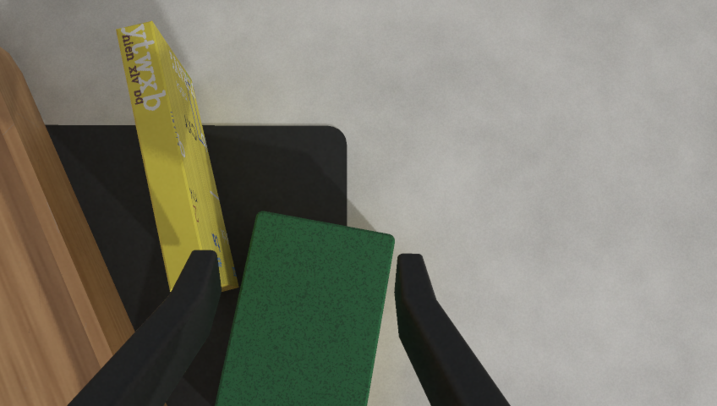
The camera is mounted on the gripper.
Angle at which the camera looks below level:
79°
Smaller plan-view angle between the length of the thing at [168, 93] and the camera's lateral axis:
75°
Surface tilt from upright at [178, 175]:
88°
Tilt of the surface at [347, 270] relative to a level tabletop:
0°
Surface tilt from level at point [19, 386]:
0°
